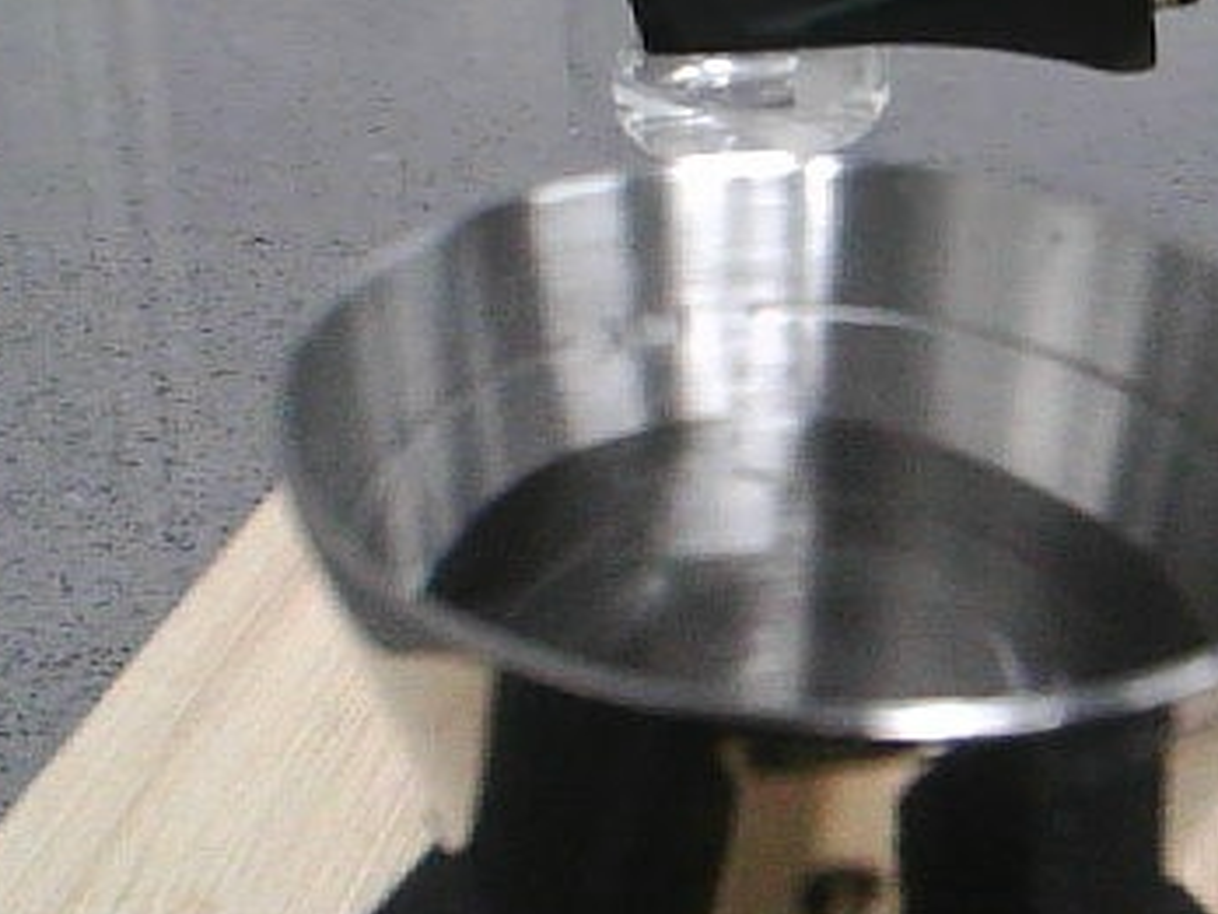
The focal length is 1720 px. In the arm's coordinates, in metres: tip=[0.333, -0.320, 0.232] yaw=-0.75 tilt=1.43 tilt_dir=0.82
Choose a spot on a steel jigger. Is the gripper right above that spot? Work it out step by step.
Steel jigger: at (841, 625)
Going straight down, the gripper lands at: (783, 837)
Error right in the image: about 0.003 m
Error up in the image: about -0.009 m (as if seen from straight overhead; perspective puts the point's pixel above the landing spot)
Image right, in the arm's axes = (cos(yaw), sin(yaw)) = (cos(-0.75), sin(-0.75)) = (0.732, -0.682)
Image up, in the arm's axes = (-sin(yaw), cos(yaw)) = (0.682, 0.732)
Move = error right * image right + error up * image up = 0.003 * (0.732, -0.682) + (-0.009) * (0.682, 0.732) = (-0.004, -0.009) m
Goal = tip + move = (0.333, -0.320) + (-0.004, -0.009) = (0.329, -0.329) m
Length of the move = sqrt((-0.004)^2 + (-0.009)^2) = 0.010 m
Lined up (within 0.02 m)? 0.010 < 0.02, so yes
